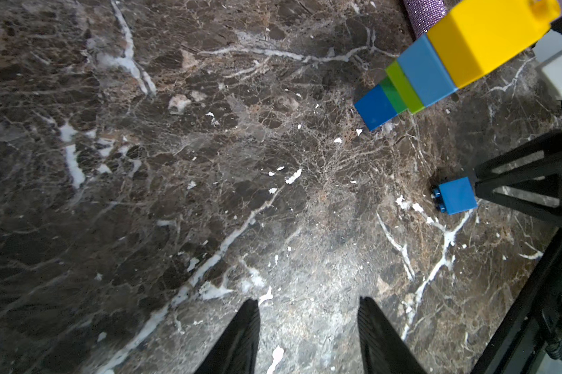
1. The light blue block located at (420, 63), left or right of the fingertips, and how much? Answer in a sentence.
In the left-right direction, the light blue block located at (420, 63) is displaced from the claw by 2.4 inches right.
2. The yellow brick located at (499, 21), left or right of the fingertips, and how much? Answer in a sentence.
In the left-right direction, the yellow brick located at (499, 21) is displaced from the claw by 3.3 inches right.
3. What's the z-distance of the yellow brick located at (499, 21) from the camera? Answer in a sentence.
The yellow brick located at (499, 21) appears at a camera distance of 3.8 inches.
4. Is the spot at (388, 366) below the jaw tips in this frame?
Yes.
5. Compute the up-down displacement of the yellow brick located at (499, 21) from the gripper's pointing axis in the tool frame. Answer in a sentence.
For the arm to point straight at the yellow brick located at (499, 21), its up/down shift in the gripper's own frame is 3.9 inches up.
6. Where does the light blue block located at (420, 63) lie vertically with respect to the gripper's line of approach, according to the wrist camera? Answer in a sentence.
The up/down offset of the light blue block located at (420, 63) from the tool axis, in the gripper's own frame, is 3.3 inches up.
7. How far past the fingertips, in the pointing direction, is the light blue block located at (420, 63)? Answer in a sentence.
Along the tool axis, the light blue block located at (420, 63) sits beyond the tool tip by 2.8 inches.
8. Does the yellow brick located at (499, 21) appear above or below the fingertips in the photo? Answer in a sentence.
The yellow brick located at (499, 21) appears above the fingertips in the photo.
